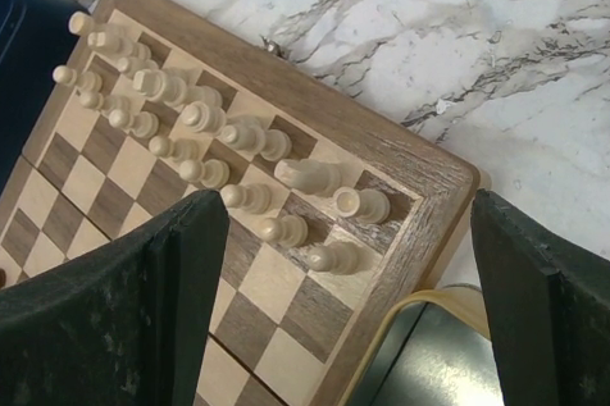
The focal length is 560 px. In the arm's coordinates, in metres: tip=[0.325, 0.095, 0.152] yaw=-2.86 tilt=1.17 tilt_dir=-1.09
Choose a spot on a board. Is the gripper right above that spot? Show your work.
Board: at (296, 315)
Spot straight below the gripper: (478, 233)
Gap right in the picture ≈ -0.087 m
Gap up in the picture ≈ -0.038 m
Picture right, in the arm's axes = (cos(yaw), sin(yaw)) = (cos(-2.86), sin(-2.86)) = (-0.961, -0.278)
Picture up, in the arm's axes = (-sin(yaw), cos(yaw)) = (0.278, -0.961)
Move = gap right × picture right + gap up × picture up = -0.087 × (-0.961, -0.278) + (-0.038) × (0.278, -0.961) = (0.073, 0.061) m
New position = tip + move = (0.325, 0.095) + (0.073, 0.061) = (0.398, 0.156) m
Distance to move = √(0.073² + 0.061²) = 0.095 m
Lined up (within 0.02 m)? 0.095 ≥ 0.02, so no
